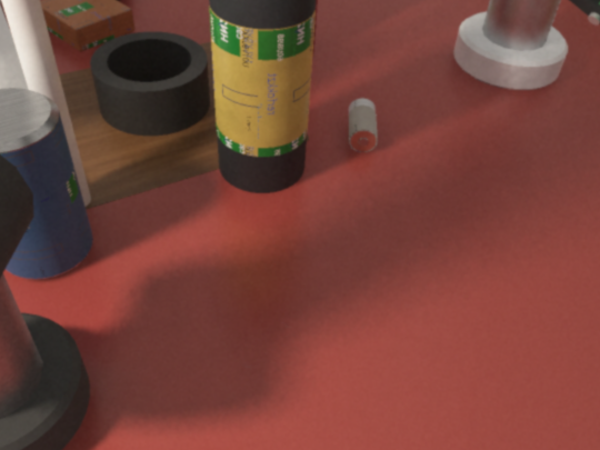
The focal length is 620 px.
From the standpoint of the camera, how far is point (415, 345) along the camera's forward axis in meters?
0.427

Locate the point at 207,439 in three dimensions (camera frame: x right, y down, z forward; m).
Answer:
(-0.055, 0.128, 0.373)

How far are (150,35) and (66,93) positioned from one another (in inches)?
3.97

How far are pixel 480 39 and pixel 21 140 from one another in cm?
48.7

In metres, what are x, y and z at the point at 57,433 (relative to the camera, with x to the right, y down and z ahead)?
(-0.135, 0.116, 0.350)

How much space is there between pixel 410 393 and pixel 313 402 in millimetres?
63

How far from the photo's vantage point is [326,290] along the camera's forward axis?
457mm

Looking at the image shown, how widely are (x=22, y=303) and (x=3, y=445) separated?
12.8cm

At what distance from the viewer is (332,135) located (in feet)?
1.937

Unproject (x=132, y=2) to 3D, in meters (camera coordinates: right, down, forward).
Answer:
(-0.201, -0.268, 0.756)

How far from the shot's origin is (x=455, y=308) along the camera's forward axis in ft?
1.479

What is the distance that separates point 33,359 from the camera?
1.141 feet

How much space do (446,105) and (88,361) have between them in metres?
0.424

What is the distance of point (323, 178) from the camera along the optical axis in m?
0.546

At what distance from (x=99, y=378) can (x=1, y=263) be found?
0.138m

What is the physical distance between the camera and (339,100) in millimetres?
632

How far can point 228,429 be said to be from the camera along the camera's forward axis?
378 mm

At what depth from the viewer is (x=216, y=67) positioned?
0.464 m
